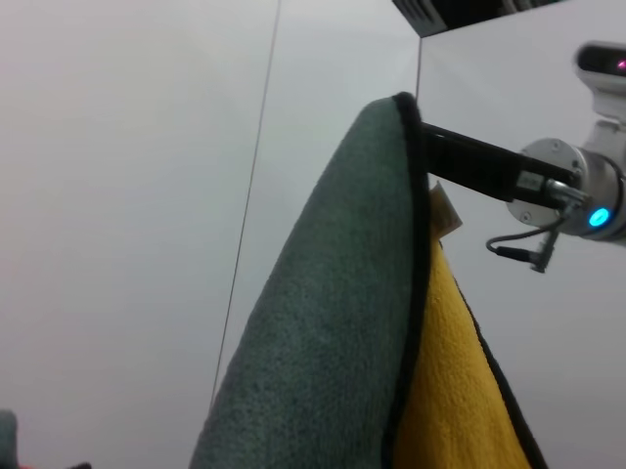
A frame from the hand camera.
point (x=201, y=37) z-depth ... 66 centimetres
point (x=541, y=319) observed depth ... 85 centimetres
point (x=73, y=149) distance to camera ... 50 centimetres
